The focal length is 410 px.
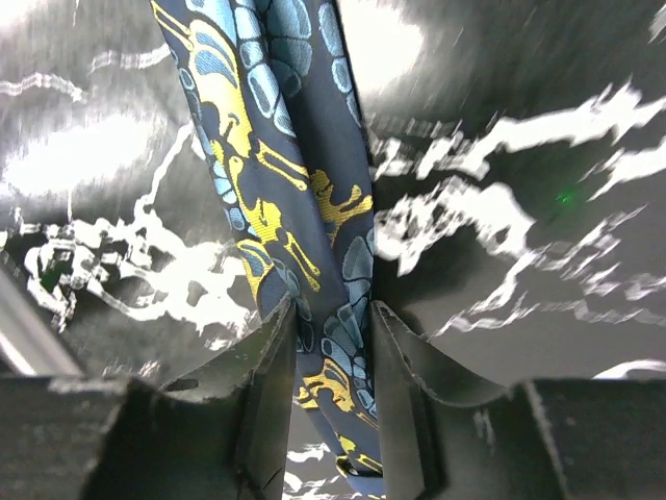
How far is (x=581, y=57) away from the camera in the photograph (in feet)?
0.327

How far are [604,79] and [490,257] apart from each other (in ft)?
0.186

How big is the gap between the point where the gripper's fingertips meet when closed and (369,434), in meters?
0.058

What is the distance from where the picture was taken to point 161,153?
139 millimetres

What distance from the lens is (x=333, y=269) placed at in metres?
0.128

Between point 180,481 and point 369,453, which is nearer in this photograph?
point 180,481

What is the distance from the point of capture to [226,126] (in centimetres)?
11.6

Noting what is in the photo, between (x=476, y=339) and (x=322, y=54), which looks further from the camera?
(x=476, y=339)

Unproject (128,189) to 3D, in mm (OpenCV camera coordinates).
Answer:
(-77, -24, 150)

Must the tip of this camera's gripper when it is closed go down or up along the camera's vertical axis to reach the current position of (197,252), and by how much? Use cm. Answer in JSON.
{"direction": "up", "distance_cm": 2.0}

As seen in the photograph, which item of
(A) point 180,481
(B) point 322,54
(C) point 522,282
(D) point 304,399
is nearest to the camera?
(A) point 180,481

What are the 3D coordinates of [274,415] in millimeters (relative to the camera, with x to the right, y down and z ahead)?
(-14, 36, 91)

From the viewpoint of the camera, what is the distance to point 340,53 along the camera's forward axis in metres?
0.109

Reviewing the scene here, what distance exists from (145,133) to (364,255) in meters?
0.085

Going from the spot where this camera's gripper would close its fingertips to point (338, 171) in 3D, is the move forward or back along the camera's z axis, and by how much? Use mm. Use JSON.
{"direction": "back", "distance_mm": 28}

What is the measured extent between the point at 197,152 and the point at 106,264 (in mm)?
72

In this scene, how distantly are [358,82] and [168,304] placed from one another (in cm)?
12.2

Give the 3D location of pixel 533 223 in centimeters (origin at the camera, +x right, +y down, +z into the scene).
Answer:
(5.9, -0.9, 12.2)

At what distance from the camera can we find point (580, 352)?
0.141 metres

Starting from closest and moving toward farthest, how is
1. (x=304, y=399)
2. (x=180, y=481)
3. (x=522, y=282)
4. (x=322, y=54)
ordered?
(x=180, y=481) < (x=322, y=54) < (x=522, y=282) < (x=304, y=399)

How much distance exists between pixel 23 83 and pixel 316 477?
21.5 cm

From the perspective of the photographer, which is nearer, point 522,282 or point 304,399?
point 522,282

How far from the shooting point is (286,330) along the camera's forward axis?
0.376ft

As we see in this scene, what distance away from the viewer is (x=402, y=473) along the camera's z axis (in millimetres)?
76

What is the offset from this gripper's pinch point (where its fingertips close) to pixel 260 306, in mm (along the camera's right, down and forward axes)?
(-27, 0, 5)

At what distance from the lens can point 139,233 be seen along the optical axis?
6.26 inches

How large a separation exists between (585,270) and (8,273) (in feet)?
0.787
